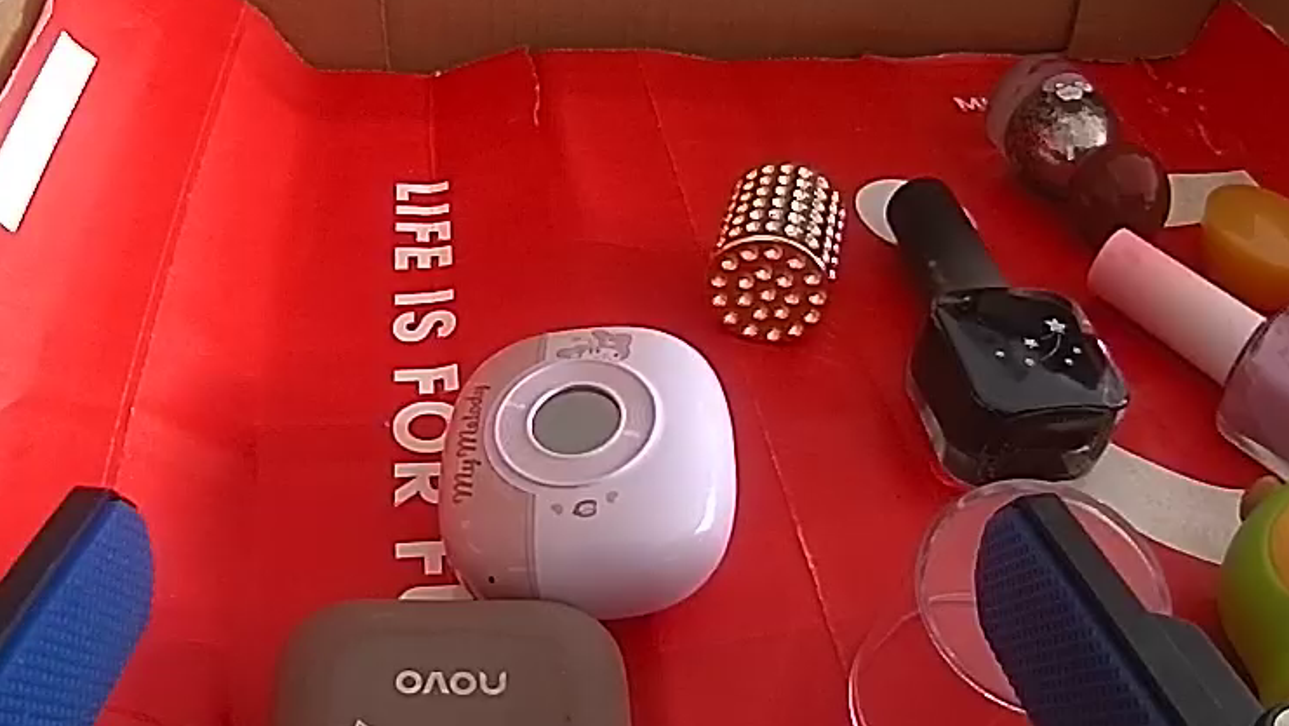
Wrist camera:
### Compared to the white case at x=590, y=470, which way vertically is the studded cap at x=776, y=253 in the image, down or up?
Up

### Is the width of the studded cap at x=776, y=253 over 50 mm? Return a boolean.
False

